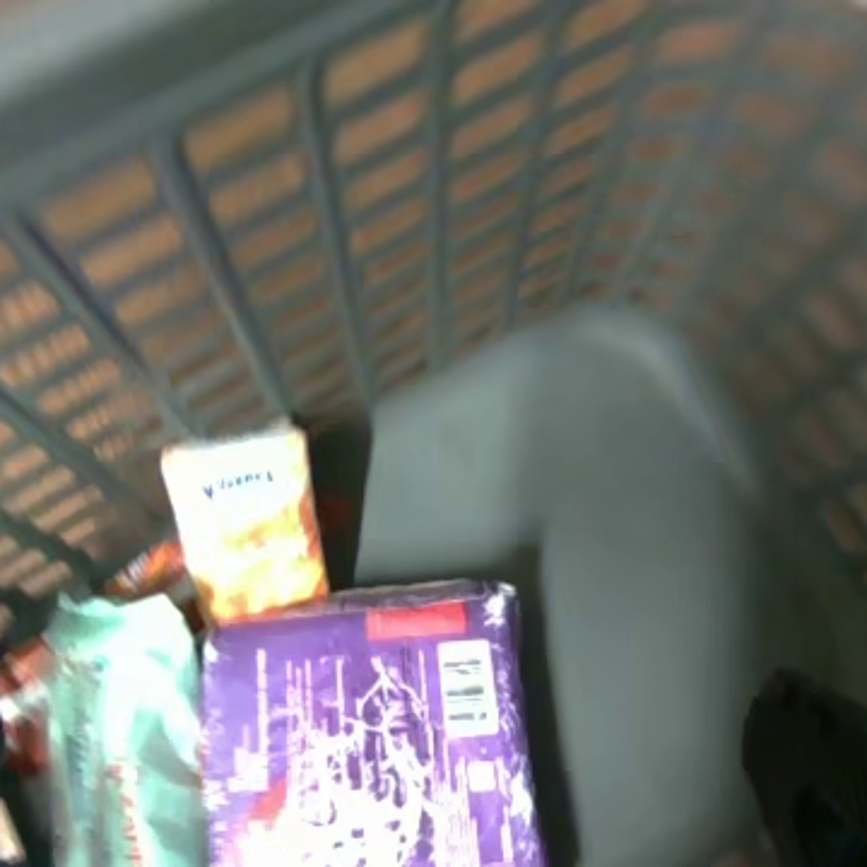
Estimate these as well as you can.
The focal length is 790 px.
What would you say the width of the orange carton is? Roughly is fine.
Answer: Close to 6 cm.
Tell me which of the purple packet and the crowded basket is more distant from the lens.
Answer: It's the purple packet.
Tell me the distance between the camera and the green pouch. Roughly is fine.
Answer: Estimated at 30 cm.
